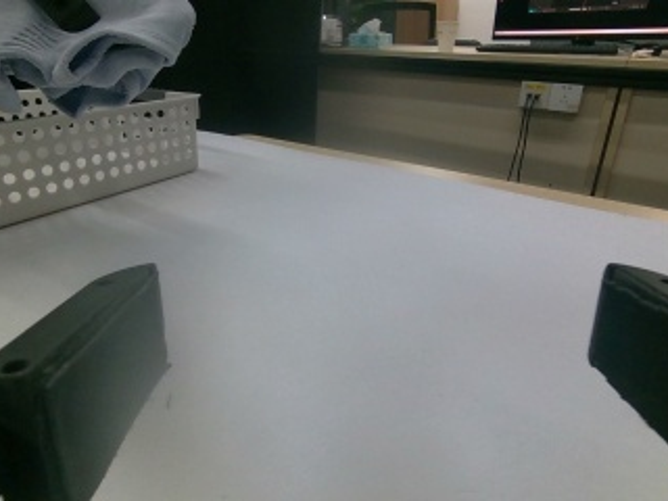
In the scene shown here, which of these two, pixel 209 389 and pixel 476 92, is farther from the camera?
pixel 476 92

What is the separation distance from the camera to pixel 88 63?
0.272m

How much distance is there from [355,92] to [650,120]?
0.938 m

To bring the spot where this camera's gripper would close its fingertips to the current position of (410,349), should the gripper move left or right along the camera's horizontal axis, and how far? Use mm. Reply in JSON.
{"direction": "right", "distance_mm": 30}

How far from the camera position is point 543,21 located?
1526mm

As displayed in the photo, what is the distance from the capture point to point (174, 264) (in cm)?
31.9

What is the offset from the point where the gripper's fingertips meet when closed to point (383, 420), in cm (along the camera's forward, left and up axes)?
(8.1, -1.2, -6.6)

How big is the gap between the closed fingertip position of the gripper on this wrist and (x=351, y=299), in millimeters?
167

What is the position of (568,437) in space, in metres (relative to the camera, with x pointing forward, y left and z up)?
(0.184, -0.096, -0.076)

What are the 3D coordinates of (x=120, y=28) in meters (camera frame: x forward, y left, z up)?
(0.274, 0.130, 0.135)

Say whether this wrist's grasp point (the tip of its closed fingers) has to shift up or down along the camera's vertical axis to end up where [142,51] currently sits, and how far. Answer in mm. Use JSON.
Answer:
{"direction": "up", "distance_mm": 132}

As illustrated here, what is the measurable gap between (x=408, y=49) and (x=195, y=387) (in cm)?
161.2

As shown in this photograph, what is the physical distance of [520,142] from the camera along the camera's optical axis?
1.427m

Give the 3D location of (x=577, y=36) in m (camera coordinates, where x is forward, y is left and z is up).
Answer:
(1.495, -0.809, 0.712)

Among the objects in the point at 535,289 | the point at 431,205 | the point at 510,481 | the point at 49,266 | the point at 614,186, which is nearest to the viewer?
the point at 510,481

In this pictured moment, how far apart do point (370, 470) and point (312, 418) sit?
0.035 m

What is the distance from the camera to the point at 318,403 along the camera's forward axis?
7.94 inches

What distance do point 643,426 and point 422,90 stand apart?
1.495 m

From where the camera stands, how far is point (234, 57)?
3.817 feet

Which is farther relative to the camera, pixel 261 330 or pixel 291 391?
pixel 261 330

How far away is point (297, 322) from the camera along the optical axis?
0.844 ft

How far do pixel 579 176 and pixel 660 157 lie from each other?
20.7 centimetres

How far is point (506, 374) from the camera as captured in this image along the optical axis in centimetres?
21.8

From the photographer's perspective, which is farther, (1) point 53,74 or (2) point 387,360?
(1) point 53,74

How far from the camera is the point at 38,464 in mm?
55

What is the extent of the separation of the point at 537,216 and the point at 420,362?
0.773 feet

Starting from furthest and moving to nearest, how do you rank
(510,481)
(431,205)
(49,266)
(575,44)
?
(575,44) > (431,205) > (49,266) > (510,481)
